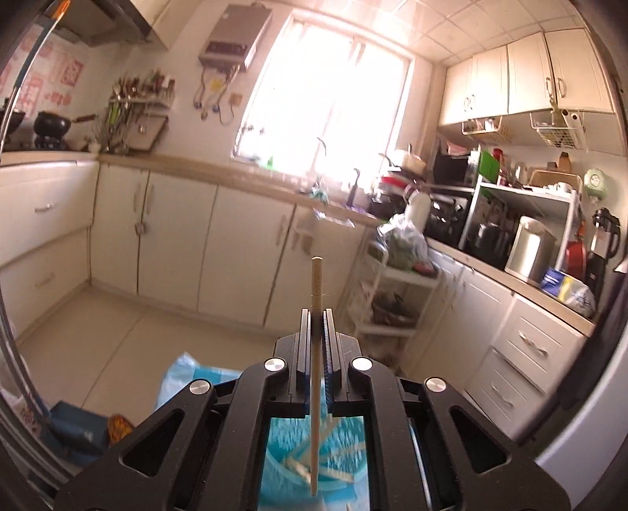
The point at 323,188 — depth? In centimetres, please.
163.0 cm
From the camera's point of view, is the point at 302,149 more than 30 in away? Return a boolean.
True
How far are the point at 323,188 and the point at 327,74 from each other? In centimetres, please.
91.0 cm
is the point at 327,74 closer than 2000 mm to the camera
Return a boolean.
True
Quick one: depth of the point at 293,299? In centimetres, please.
121.0 cm
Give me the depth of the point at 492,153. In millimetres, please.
1204 mm
